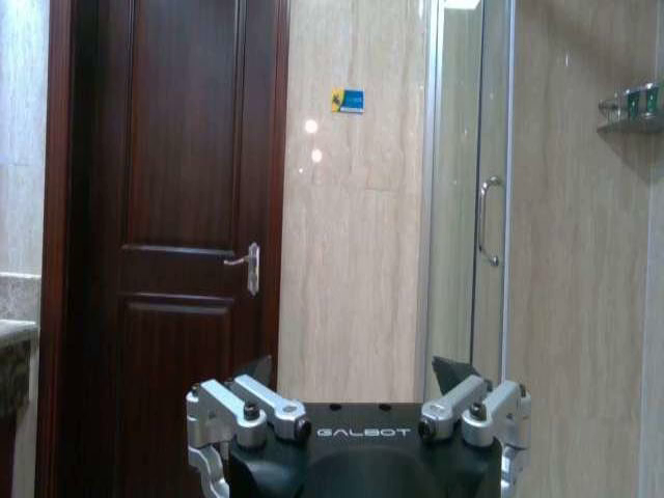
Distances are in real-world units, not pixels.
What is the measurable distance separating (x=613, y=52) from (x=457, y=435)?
5.667ft

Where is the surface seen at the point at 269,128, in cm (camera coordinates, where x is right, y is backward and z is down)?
(-24.7, -123.3, -34.7)

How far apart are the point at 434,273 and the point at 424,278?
0.120 feet

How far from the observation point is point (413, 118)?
4.153ft

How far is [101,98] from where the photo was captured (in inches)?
50.63

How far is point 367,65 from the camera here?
1258 mm

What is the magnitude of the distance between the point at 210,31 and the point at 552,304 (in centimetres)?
156.5

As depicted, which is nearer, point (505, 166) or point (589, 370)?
point (505, 166)

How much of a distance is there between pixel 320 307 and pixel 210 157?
62.1 cm

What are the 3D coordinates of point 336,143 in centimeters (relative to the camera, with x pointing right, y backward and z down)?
(0.2, -124.6, -30.7)

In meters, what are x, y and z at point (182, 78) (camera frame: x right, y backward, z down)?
(-0.608, -1.310, -0.518)

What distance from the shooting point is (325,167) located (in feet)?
4.08

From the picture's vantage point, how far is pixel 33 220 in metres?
1.18

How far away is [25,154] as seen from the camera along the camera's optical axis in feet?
3.87

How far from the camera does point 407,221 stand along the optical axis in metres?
1.26

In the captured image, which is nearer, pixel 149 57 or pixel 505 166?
pixel 505 166

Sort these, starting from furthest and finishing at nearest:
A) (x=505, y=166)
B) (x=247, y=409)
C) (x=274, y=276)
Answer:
(x=274, y=276) > (x=505, y=166) > (x=247, y=409)

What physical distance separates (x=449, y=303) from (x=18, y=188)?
5.126 ft

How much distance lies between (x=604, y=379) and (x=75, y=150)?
2096 millimetres

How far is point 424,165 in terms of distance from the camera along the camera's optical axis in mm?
1256

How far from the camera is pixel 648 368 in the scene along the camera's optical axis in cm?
123.4

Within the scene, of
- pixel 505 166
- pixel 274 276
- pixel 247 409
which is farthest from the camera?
pixel 274 276
